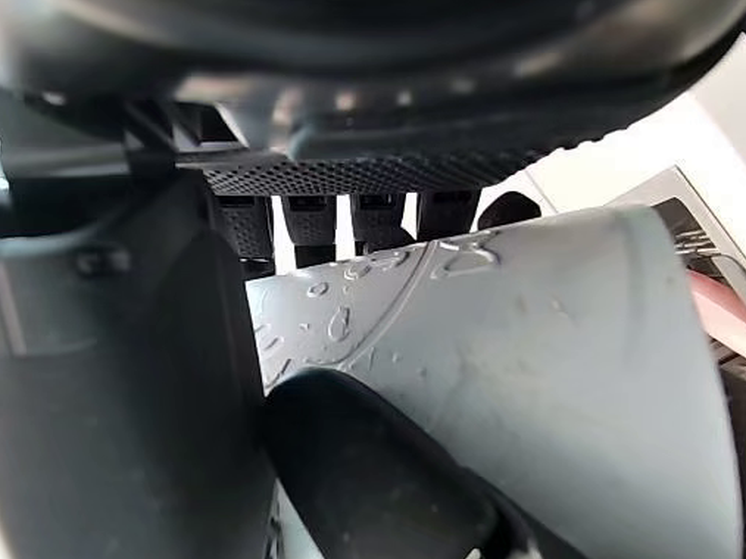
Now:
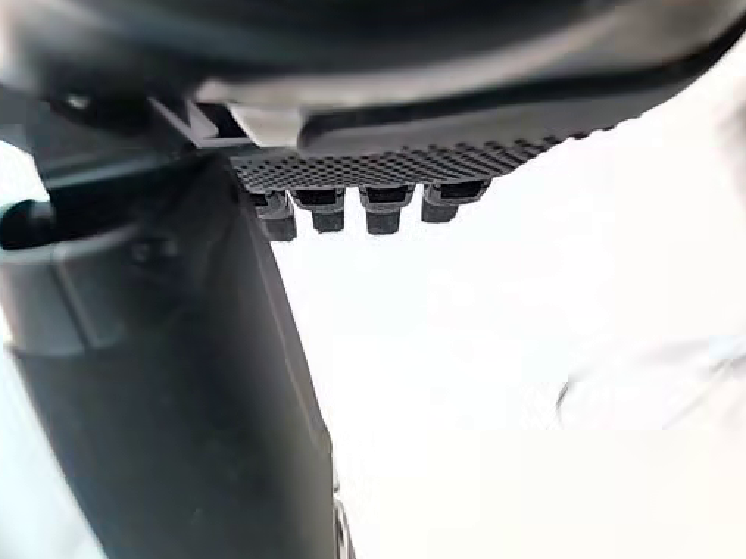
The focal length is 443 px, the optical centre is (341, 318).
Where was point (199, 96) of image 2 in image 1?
on the gripper
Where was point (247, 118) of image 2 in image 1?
on the gripper
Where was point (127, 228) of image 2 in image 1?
on the gripper
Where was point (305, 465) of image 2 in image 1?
on the gripper
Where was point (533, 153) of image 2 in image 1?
on the gripper
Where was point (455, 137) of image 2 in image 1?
on the gripper
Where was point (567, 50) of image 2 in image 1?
on the gripper
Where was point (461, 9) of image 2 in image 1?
on the gripper
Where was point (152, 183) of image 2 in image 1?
on the gripper
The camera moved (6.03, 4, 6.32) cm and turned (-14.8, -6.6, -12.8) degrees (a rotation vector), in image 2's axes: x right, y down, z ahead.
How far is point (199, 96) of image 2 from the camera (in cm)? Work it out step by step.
Same point in image 1: it moves with the camera, so can't triangulate
Depth by eye: about 5.6 cm
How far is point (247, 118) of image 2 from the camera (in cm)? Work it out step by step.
Same point in image 1: it moves with the camera, so can't triangulate
Depth by eye: about 6.4 cm
